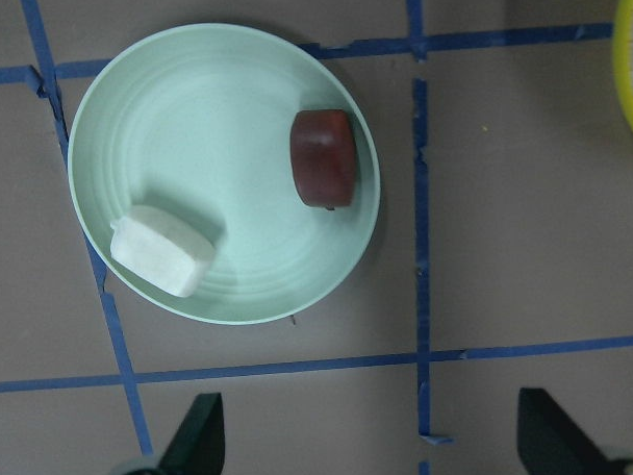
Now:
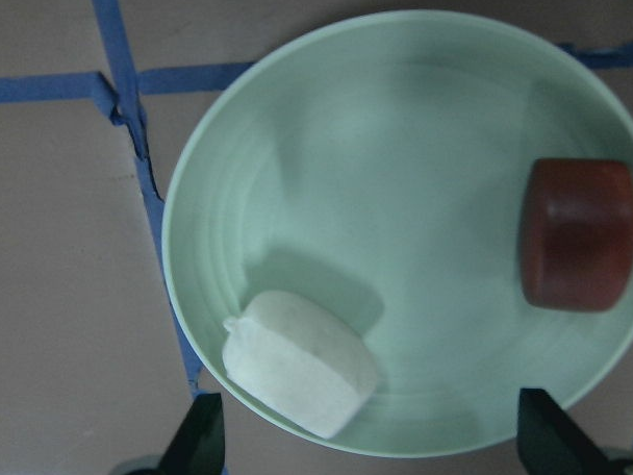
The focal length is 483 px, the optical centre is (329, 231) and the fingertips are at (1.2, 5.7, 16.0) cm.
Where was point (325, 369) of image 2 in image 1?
[172, 246]
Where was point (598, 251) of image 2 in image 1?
[325, 162]
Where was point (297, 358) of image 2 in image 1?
[154, 240]
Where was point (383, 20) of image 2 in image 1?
[192, 28]
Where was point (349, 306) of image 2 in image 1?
[201, 219]
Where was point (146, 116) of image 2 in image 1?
[61, 92]
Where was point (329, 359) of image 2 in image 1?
[175, 240]
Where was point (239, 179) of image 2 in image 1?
[121, 132]
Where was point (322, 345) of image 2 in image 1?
[172, 232]
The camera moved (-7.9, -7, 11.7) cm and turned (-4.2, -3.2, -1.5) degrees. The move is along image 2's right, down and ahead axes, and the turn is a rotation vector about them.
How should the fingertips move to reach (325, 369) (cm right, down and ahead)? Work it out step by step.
Match in image 1: (172, 246)
Lens distortion: small
With the camera's turn undone = (172, 246) rotated by (4.2, 3.2, 1.5) degrees = (201, 207)
Disparity in y = 207 - 369 = -162 px
Pixels from centre = 207 - 231 = -24 px
Depth = (focal length * move down - pixels from centre * move ahead) / disparity = (483 * (-7) - (-24) * 11.7) / (-162) = (-3381 - (-280.8)) / (-162) = -3100.2 / (-162) = 19.1 cm
Right of the camera = (x - centre x) * depth / focal length = (325 - 329) * 19.1 / 483 = -0.2 cm
Down from the camera = (y - centre y) * depth / focal length = (369 - 231) * 19.1 / 483 = 5.5 cm
Offset = (right, down, depth) - fingertips = (-0.2, 5.5, 19.1) - (1.2, 5.7, 16.0) = (-1.4, -0.2, 3.1) cm
Would the fingertips close on that exact spot? no
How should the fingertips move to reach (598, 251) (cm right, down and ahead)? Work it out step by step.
Match in image 1: (325, 162)
Lens distortion: small
With the camera's turn undone = (325, 162) rotated by (4.2, 3.2, 1.5) degrees = (354, 126)
Disparity in x = 354 - 598 = -244 px
Pixels from centre = 354 - 329 = 25 px
Depth = (focal length * move right - pixels from centre * move ahead) / disparity = (483 * (-7.9) - 25 * 11.7) / (-244) = (-3815.7 - 292.5) / (-244) = -4108.2 / (-244) = 16.8 cm
Right of the camera = (x - centre x) * depth / focal length = (598 - 329) * 16.8 / 483 = 9.4 cm
Down from the camera = (y - centre y) * depth / focal length = (251 - 231) * 16.8 / 483 = 0.7 cm
Offset = (right, down, depth) - fingertips = (9.4, 0.7, 16.8) - (1.2, 5.7, 16.0) = (8.2, -5.0, 0.8) cm
Would the fingertips close on that exact spot? no
